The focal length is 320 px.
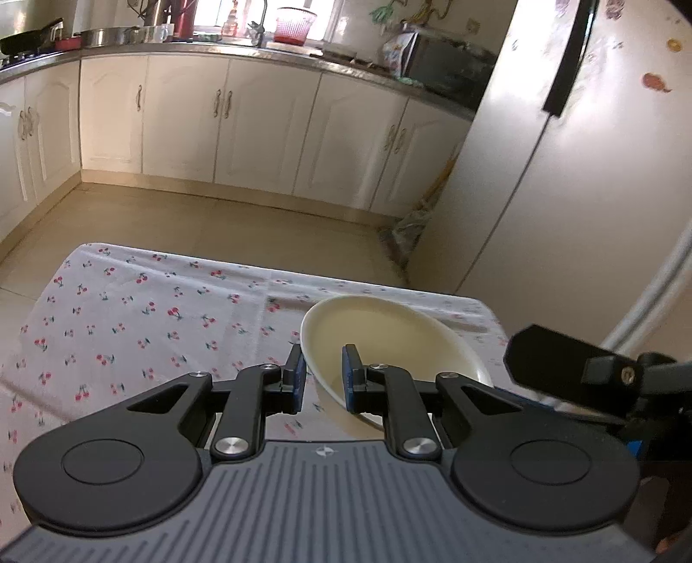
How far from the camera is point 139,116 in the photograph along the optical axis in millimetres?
1100

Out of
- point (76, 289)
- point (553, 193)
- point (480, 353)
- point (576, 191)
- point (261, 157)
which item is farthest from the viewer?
point (261, 157)

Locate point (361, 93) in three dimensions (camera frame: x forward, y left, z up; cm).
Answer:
(114.7, -10.3, 72.9)

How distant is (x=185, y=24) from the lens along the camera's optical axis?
110.2 cm

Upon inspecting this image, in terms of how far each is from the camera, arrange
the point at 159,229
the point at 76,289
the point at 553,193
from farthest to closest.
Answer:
the point at 159,229 > the point at 553,193 > the point at 76,289

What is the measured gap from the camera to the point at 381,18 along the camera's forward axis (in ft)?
4.121

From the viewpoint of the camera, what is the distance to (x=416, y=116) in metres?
1.212

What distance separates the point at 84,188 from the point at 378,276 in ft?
4.910

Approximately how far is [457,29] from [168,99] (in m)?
1.497

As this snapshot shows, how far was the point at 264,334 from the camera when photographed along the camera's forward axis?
26.9 centimetres

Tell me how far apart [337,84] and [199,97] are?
0.563m

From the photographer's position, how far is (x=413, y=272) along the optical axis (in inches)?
48.37

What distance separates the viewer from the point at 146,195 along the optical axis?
1304 mm

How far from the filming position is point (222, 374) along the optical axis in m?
0.226

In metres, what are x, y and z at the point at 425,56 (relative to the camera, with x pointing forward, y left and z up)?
(1.141, -0.394, 0.962)

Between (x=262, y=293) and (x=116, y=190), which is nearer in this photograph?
(x=262, y=293)

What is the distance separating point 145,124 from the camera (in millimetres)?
1129

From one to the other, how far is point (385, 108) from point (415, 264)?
0.650 m

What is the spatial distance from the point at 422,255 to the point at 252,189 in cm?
78.8

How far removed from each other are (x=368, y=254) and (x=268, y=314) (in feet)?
3.639

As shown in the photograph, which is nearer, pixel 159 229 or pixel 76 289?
pixel 76 289

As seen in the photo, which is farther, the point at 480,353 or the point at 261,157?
the point at 261,157

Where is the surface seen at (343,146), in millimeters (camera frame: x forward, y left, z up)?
(1288, -33, 544)
